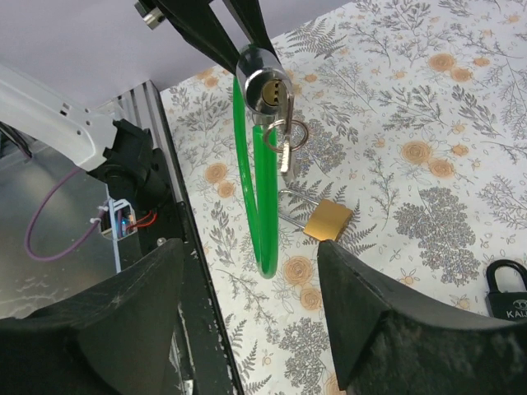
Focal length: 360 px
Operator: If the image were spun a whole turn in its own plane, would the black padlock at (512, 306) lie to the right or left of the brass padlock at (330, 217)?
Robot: right
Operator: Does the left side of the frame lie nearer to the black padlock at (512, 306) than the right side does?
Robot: no
